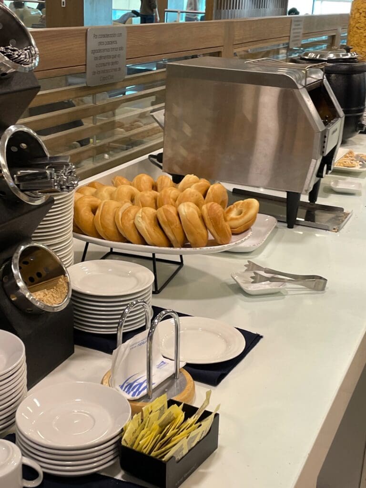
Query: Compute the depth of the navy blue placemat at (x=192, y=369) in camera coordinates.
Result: roughly 6.3 ft
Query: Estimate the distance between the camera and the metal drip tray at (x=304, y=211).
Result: roughly 9.5 ft
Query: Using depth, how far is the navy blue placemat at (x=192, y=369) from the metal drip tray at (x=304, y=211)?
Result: roughly 3.6 ft
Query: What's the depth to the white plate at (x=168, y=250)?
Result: roughly 7.1 ft
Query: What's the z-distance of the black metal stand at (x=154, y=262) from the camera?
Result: roughly 7.3 ft
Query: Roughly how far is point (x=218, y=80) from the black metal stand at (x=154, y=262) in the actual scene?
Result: roughly 2.4 ft
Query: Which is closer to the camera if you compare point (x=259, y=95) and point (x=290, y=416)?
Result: point (x=290, y=416)
